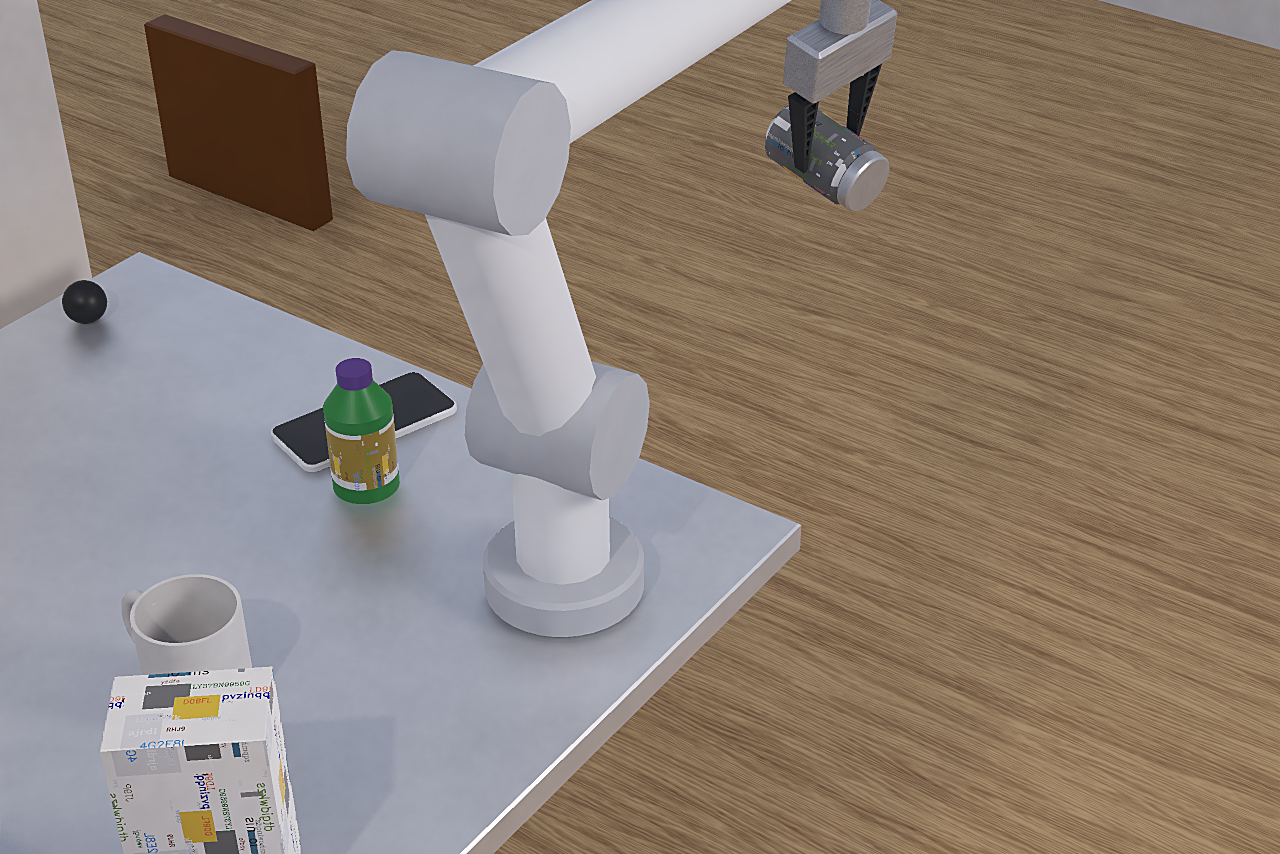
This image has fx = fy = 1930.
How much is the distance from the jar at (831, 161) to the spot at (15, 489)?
Approx. 0.81 m.

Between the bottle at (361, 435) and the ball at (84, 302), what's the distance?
Approx. 0.42 m.

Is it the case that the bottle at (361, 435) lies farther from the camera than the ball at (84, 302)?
No.

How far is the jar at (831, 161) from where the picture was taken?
Approx. 1.84 m.

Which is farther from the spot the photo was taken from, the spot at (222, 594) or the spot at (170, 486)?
The spot at (170, 486).

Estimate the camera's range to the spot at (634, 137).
Approx. 4.19 m.

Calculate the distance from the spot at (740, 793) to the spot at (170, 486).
Approx. 1.16 m.

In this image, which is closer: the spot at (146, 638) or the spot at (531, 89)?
The spot at (531, 89).

